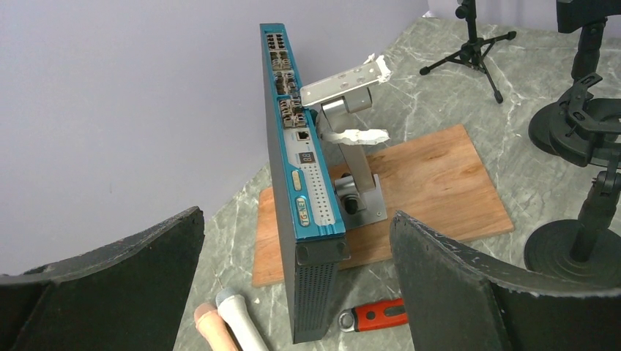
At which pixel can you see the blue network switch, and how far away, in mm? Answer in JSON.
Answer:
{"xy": [300, 197], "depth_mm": 287}

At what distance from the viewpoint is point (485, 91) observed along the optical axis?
61.2 centimetres

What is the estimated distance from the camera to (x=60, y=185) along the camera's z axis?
560 mm

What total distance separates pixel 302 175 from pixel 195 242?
0.177 meters

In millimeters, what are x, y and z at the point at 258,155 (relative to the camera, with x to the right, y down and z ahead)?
(-124, -54, 765)

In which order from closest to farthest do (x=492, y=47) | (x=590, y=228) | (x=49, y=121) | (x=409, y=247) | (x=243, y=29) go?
1. (x=409, y=247)
2. (x=590, y=228)
3. (x=49, y=121)
4. (x=243, y=29)
5. (x=492, y=47)

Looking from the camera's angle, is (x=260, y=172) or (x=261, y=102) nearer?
(x=261, y=102)

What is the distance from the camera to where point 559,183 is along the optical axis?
0.457 metres

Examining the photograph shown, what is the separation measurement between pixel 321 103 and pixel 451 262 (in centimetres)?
32.0

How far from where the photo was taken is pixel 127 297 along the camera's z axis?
0.282 ft

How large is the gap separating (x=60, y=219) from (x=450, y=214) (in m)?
0.692

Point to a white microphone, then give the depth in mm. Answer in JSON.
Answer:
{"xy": [238, 322], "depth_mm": 521}

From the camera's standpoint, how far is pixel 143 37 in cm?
53.3

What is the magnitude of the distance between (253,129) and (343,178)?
0.949 feet

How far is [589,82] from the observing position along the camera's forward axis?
0.295m

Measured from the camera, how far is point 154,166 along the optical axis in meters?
0.637

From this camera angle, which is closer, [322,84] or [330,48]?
[322,84]

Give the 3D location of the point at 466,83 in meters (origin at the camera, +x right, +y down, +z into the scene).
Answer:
(0.323, -0.193, 0.646)

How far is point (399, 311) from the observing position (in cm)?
44.1
